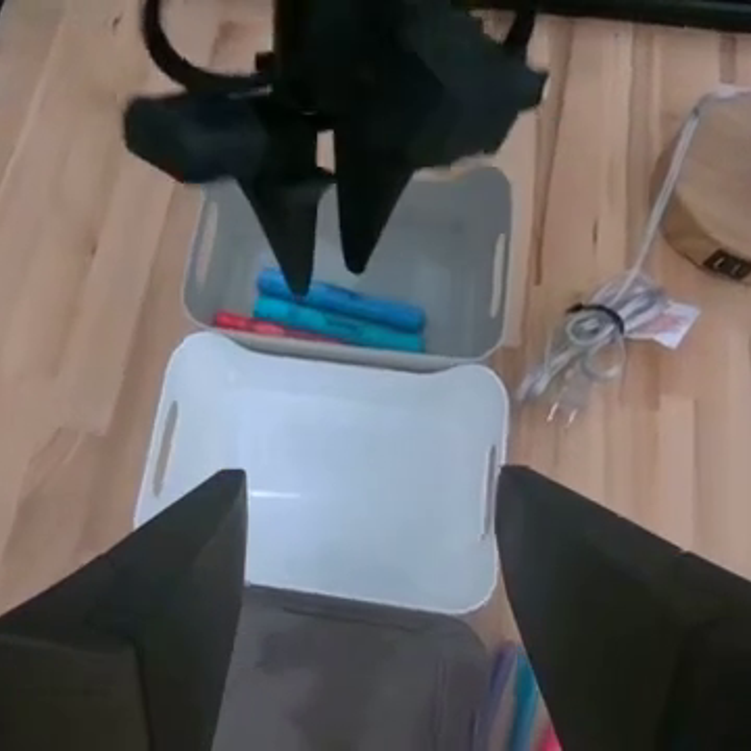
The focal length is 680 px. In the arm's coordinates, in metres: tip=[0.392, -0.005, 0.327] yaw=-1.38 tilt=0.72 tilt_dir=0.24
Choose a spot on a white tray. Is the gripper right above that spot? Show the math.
White tray: at (366, 445)
Spot straight below the gripper: (356, 591)
Offset right in the image ≈ 0.009 m
Offset up in the image ≈ 0.098 m
Image right, in the arm's axes = (cos(yaw), sin(yaw)) = (cos(-1.38), sin(-1.38)) = (0.190, -0.982)
Image up, in the arm's axes = (-sin(yaw), cos(yaw)) = (0.982, 0.190)
Move = offset right × image right + offset up × image up = 0.009 × (0.190, -0.982) + 0.098 × (0.982, 0.190) = (0.098, 0.010) m
New position = tip + move = (0.392, -0.005) + (0.098, 0.010) = (0.490, 0.005) m
Distance to move = √(0.098² + 0.010²) = 0.099 m
Lined up (within 0.02 m)? 0.099 ≥ 0.02, so no
